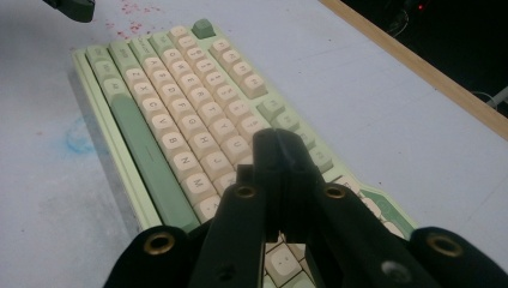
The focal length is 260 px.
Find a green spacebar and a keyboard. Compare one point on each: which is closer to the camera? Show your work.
Green spacebar: at (174, 207), depth ≈ 15.4 cm
Keyboard: at (183, 99), depth ≈ 21.0 cm
Compare the depths: 15.4 < 21.0
Closer to the camera: green spacebar
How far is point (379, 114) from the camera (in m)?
0.293
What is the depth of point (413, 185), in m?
0.239
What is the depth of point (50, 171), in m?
0.181
